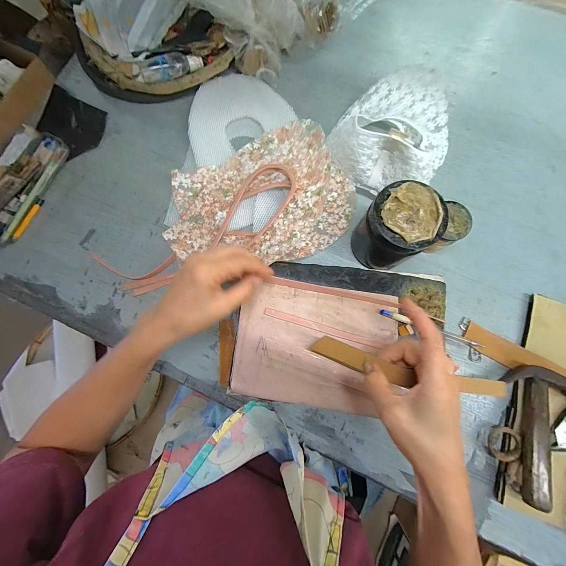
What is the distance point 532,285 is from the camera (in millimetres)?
395

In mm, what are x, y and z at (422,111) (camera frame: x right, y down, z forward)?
(238, -294, 420)

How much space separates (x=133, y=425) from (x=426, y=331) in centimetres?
66.2

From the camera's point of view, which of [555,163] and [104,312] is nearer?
[104,312]

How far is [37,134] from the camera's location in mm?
447

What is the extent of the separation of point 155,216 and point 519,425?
25.03 inches

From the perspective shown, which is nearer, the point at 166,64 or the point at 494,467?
the point at 494,467

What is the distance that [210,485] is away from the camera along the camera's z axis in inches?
8.88

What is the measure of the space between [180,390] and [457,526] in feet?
1.692

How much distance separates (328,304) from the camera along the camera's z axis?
13.76 inches

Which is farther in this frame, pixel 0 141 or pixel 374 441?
pixel 0 141

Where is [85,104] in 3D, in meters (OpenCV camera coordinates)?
(-0.373, -0.337, 0.460)

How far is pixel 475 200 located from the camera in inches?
16.60

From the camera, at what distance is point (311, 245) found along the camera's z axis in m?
0.407

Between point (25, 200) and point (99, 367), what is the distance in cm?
36.9

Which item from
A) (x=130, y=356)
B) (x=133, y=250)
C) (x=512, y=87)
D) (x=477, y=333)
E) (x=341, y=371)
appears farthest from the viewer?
(x=512, y=87)

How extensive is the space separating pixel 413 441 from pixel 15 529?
12.56 inches

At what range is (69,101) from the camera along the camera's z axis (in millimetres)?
462

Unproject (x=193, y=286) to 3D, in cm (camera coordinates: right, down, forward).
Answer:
(-9.1, 0.4, 24.8)

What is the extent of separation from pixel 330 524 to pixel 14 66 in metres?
0.846

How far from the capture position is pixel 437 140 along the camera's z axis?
0.411 meters

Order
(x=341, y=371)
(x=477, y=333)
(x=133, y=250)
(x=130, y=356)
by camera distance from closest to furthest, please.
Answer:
(x=130, y=356)
(x=341, y=371)
(x=477, y=333)
(x=133, y=250)

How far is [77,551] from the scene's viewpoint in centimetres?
17.1
